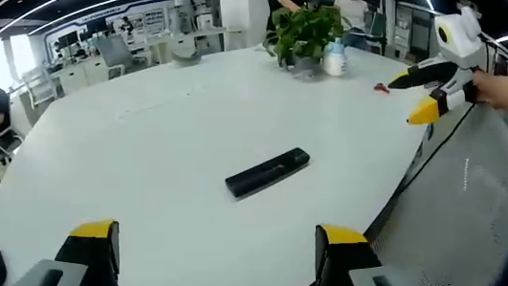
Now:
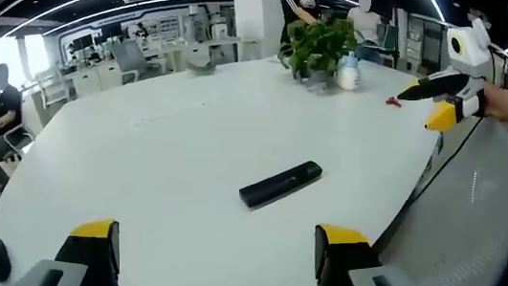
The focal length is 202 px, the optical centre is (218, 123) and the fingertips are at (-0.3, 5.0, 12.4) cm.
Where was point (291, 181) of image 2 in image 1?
[278, 169]
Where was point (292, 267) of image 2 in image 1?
[283, 256]
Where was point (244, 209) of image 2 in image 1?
[231, 198]
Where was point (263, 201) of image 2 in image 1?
[250, 190]
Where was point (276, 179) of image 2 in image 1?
[262, 168]
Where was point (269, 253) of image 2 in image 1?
[258, 244]
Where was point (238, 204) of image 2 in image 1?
[225, 193]
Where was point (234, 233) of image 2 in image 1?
[222, 224]
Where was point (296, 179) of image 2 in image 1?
[283, 167]
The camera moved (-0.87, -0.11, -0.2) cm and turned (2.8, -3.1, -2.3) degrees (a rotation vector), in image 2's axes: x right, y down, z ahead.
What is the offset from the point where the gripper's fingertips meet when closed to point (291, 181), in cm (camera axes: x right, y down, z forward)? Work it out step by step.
In image 1: (278, 169)
Lens distortion: small
With the camera's turn undone = (278, 169) rotated by (-2.8, 3.1, 2.3) degrees = (289, 183)
Shift in x = 289 - 291 = -2 px, too small to triangulate
Depth ≈ 30.7 cm
Right of the camera ≈ 11.8 cm
Down from the camera ≈ 9.4 cm
From the fingertips = (right, down, depth) - fingertips = (11.8, 9.4, 30.7) - (-0.3, 5.0, 12.4) = (12.1, 4.4, 18.3) cm
Between the fingers? no
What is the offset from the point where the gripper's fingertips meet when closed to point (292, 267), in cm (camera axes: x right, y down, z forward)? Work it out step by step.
In image 1: (283, 256)
Lens distortion: too large to triangulate
Depth ≈ 18.6 cm
Right of the camera ≈ 8.8 cm
Down from the camera ≈ 17.3 cm
From the fingertips = (right, down, depth) - fingertips = (8.8, 17.3, 18.6) - (-0.3, 5.0, 12.4) = (9.1, 12.3, 6.2) cm
Between the fingers? no
